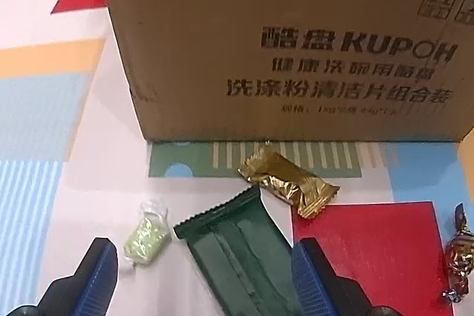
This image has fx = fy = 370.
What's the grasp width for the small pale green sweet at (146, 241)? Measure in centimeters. It measures about 2.0 centimeters.
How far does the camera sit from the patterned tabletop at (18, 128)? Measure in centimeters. About 25.3 centimeters from the camera.
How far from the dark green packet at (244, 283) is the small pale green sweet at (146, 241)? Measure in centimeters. About 5.7 centimeters, straight-line.
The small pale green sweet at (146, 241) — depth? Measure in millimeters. 191 millimeters.
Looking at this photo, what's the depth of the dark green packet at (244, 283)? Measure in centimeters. It's 17.6 centimeters away.
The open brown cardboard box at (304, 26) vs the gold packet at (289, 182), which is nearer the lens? The open brown cardboard box is in front.
